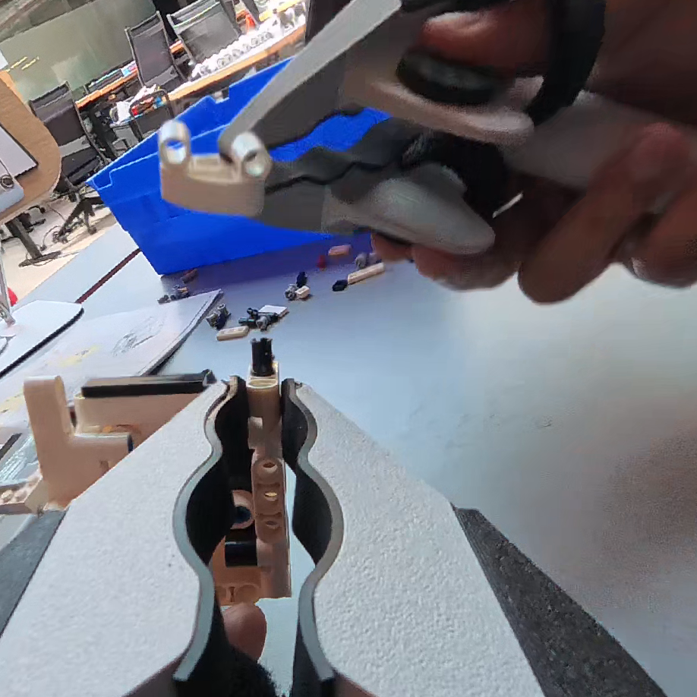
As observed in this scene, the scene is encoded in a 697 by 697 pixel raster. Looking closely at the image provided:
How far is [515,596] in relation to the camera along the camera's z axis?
0.265 ft

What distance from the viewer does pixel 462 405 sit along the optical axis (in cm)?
27.1

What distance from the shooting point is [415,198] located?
196 mm

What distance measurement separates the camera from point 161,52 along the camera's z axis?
5.17 meters

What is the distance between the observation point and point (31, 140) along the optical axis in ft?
1.86

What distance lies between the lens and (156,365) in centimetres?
41.3
